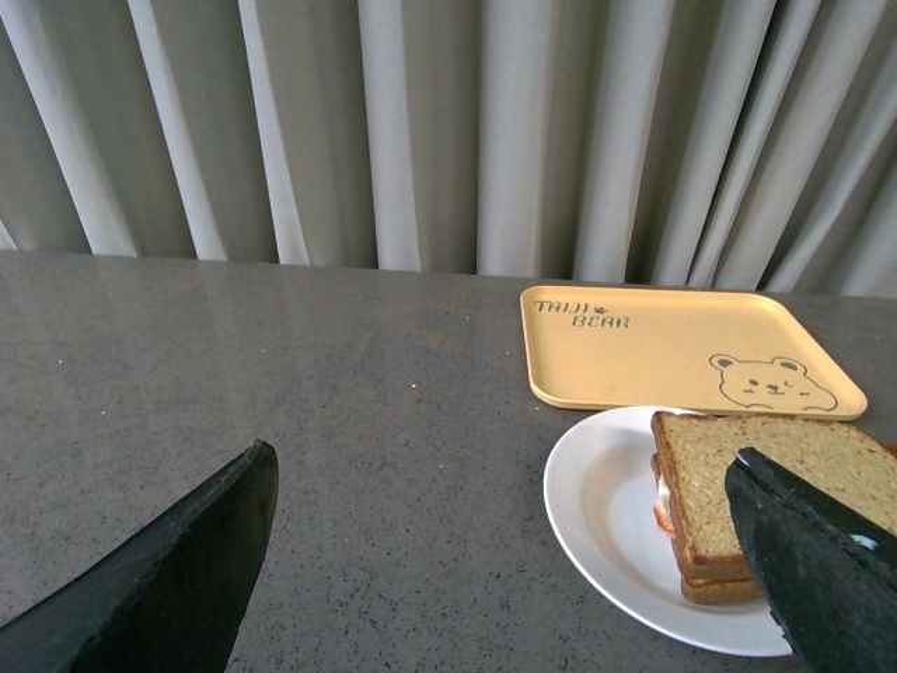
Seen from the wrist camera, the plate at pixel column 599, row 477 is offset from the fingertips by ten centimetres right.
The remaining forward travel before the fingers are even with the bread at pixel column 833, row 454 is nineteen centimetres.
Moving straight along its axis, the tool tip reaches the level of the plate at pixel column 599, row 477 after twenty-three centimetres.
